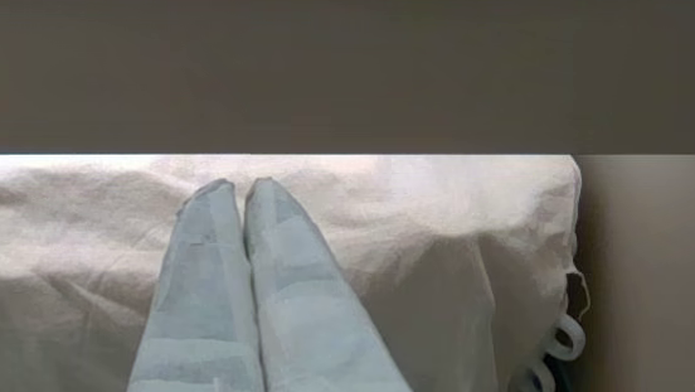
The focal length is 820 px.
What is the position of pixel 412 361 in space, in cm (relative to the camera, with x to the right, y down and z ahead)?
(4.8, 13.0, 66.2)

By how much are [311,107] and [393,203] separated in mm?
288

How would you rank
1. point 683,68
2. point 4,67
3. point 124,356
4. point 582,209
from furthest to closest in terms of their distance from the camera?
point 582,209, point 124,356, point 683,68, point 4,67

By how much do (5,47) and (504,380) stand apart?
49.5 centimetres

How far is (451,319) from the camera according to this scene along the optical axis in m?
0.657

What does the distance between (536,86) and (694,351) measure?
0.975ft

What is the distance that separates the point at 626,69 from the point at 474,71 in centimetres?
6.8

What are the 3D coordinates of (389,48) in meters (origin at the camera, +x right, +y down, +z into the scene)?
(0.016, -0.065, 0.381)

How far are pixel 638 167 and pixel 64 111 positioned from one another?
461 mm

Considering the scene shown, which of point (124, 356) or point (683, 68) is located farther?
point (124, 356)

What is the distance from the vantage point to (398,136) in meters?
0.416

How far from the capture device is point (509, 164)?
723 millimetres

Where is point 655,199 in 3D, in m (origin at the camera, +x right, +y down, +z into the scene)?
(0.217, 0.005, 0.657)

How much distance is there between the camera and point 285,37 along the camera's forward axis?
36.9 centimetres

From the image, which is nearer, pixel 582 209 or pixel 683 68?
pixel 683 68

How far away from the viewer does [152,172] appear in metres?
0.671

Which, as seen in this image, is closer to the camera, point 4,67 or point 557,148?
point 4,67

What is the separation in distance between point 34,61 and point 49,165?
1.060ft

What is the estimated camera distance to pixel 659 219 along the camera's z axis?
2.142ft

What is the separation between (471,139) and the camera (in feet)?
1.392

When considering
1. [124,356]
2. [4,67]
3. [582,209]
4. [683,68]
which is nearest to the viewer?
[4,67]

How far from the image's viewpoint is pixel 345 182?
68.9cm

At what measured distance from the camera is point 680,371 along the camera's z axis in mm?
629
